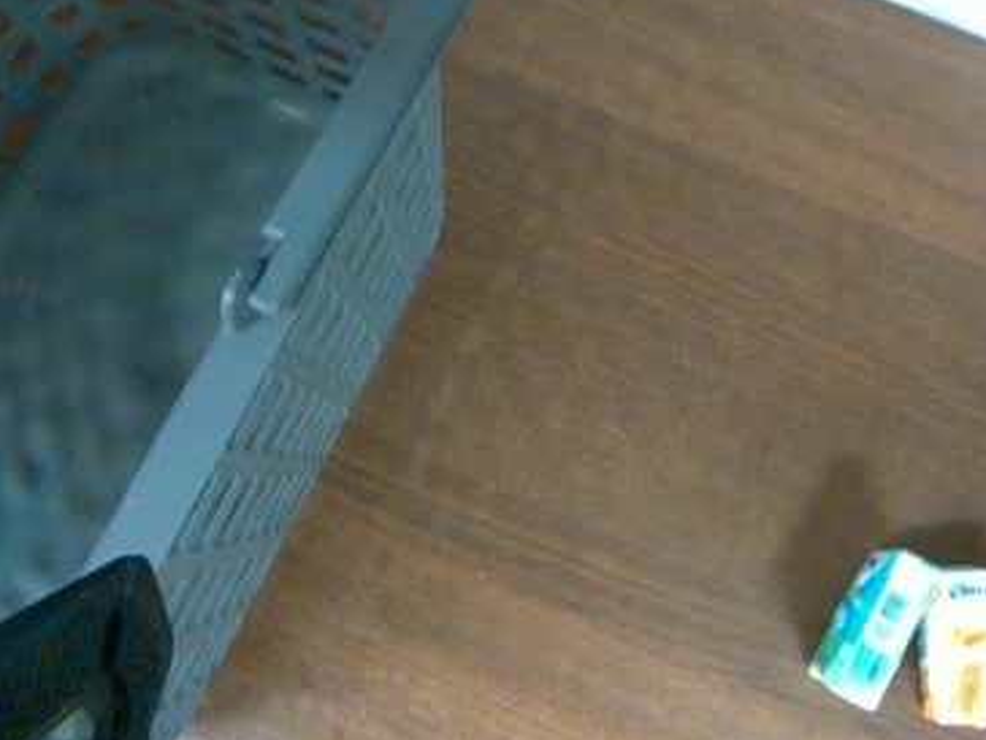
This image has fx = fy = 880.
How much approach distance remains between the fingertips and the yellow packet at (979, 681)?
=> About 24.6 centimetres.
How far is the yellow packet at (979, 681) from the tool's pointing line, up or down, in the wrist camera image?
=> Down by 30.8 centimetres.
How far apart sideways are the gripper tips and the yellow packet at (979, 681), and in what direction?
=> Right by 19.1 centimetres.
